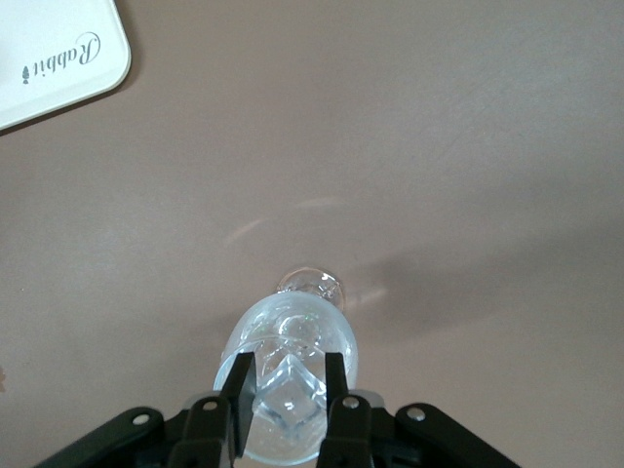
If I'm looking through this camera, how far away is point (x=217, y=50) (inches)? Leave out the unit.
14.1
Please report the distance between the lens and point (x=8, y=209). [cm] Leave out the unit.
38.1
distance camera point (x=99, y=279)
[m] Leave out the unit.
0.380
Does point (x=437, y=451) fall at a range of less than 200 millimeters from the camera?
Yes
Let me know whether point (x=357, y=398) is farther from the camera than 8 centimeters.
Yes
